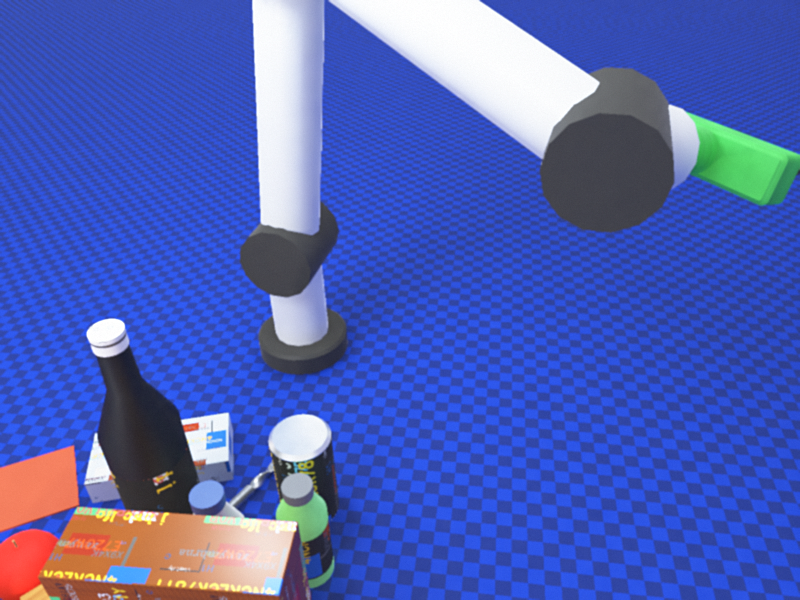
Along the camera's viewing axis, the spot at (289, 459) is 70.5 centimetres out.
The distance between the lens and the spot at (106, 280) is 119.5 centimetres.
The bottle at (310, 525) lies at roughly 66.5 centimetres from the camera.
